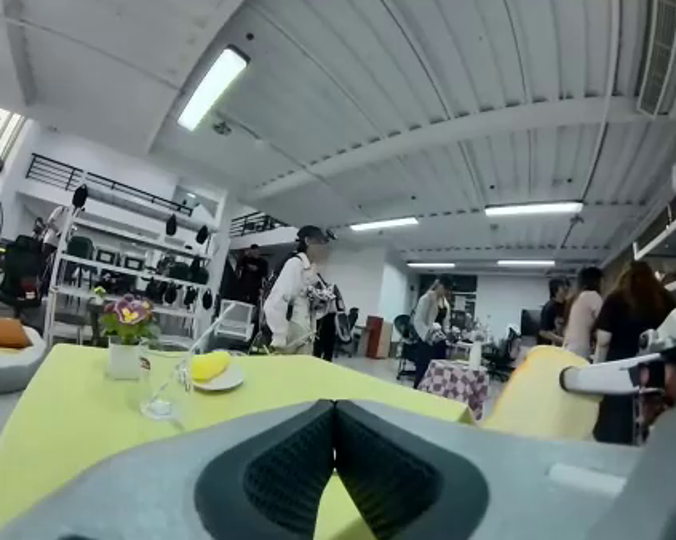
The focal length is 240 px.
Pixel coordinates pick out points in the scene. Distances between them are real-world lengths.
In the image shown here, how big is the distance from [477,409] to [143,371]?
7.634 feet

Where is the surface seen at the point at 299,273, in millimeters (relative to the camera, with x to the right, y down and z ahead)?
(-252, 25, 1570)

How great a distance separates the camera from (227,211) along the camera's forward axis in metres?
3.730

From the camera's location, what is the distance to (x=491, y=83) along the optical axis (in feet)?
5.209

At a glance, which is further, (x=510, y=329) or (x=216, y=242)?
(x=510, y=329)

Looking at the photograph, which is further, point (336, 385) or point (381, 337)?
point (381, 337)

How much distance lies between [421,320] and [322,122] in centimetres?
238.3

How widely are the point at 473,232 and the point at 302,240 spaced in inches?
164.84

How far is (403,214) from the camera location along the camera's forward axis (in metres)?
4.430

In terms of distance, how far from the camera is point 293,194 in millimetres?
4237

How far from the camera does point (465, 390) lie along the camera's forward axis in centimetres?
170.6

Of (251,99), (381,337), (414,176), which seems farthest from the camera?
(381,337)

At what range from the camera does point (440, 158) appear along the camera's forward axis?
107.82 inches

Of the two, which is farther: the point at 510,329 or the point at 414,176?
the point at 510,329

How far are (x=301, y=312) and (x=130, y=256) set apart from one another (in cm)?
254.7

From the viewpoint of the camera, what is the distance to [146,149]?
8.876 ft

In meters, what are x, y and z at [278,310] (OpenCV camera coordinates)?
(-0.368, 0.253, 1.461)

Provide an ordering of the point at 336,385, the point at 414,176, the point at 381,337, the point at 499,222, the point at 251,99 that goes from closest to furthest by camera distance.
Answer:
the point at 336,385
the point at 251,99
the point at 414,176
the point at 499,222
the point at 381,337

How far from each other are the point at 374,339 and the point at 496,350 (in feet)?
9.529

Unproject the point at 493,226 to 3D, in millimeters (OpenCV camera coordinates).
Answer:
(2928, -858, 4124)

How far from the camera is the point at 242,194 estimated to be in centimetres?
407.4

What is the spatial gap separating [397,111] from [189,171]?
3.151 metres

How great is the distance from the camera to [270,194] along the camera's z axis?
12.771 feet
